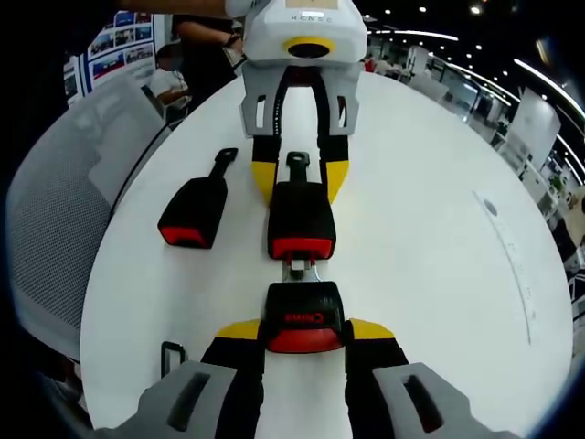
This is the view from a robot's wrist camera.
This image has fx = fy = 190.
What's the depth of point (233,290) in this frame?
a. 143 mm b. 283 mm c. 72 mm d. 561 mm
a
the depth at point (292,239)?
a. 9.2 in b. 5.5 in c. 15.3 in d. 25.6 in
b
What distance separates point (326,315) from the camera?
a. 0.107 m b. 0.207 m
a
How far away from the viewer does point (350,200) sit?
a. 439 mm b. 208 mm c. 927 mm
b
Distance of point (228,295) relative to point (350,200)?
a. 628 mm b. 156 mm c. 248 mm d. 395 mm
b
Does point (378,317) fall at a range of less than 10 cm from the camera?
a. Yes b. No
b
